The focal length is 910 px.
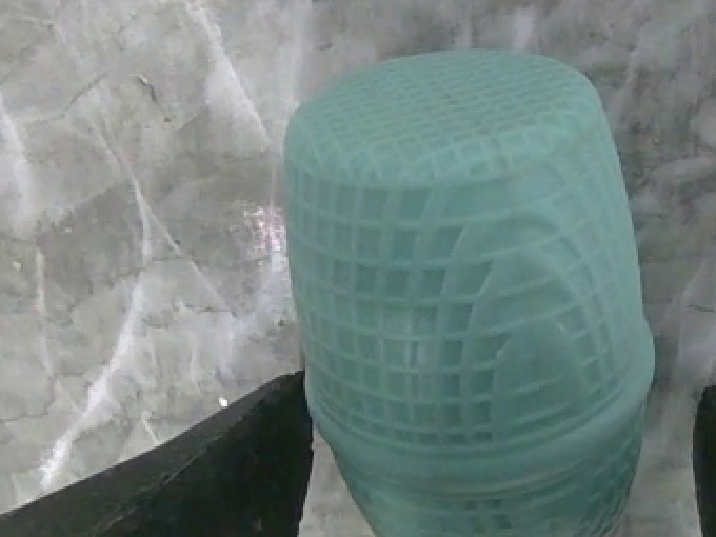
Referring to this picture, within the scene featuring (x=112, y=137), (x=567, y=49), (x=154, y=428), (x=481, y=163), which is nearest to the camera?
(x=481, y=163)

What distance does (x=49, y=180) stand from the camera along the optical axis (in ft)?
0.49

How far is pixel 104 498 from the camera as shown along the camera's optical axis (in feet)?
0.32

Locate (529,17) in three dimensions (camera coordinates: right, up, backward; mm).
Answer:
(23, 34, -120)

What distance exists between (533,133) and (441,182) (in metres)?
0.01

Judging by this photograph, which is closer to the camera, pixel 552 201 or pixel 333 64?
pixel 552 201

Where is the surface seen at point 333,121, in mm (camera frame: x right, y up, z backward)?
(-2, 15, -97)

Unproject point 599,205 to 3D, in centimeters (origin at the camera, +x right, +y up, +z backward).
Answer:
(2.6, 0.7, -9.5)

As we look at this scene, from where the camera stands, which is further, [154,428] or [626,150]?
[154,428]

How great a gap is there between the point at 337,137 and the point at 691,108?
5.5cm

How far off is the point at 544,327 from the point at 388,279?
0.02m

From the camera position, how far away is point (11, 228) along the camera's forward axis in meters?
0.15

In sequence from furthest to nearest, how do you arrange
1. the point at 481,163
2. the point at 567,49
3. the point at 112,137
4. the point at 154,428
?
the point at 154,428, the point at 112,137, the point at 567,49, the point at 481,163

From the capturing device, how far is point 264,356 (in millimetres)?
157

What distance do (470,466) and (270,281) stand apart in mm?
56

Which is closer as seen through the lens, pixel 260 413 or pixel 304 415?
pixel 260 413

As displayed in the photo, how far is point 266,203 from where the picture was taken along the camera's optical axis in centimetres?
14.3

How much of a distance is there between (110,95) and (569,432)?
0.270 ft

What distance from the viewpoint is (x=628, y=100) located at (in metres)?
0.12

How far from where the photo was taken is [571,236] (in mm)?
93

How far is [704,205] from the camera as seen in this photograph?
127mm

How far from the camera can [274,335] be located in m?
0.15
